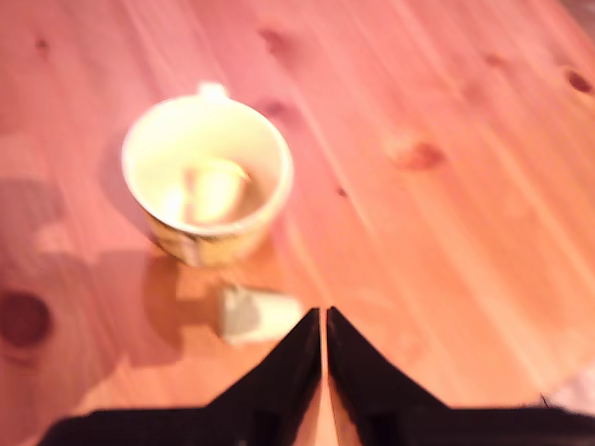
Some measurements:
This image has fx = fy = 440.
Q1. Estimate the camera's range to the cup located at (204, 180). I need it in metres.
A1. Estimated at 0.273 metres.

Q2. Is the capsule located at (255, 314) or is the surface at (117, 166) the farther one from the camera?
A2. It's the surface at (117, 166).

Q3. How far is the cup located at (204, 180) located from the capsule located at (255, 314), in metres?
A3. About 0.087 metres, straight-line.

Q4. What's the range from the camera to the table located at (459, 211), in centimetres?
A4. Maybe 33.4 centimetres.

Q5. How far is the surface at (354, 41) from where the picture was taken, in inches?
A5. Depth: 15.2 inches.

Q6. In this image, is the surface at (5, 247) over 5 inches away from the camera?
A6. Yes

